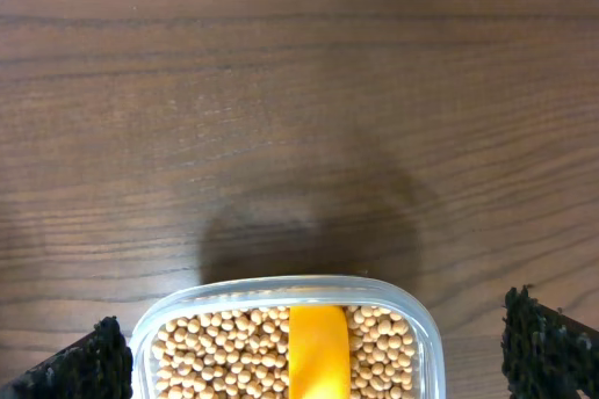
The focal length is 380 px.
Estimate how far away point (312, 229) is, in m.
0.250
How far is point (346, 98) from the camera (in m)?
0.236
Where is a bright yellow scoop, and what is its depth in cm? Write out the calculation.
Position in the image: (319, 336)
Edge pixels: (289, 361), (348, 361)
Span in the image = 348 − 289 = 59 px
Physical span ≈ 3.0 cm
Depth = focal length × physical span ÷ span in the image = 380 × 3.0 ÷ 59 = 19.3 cm
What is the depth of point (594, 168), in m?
0.241
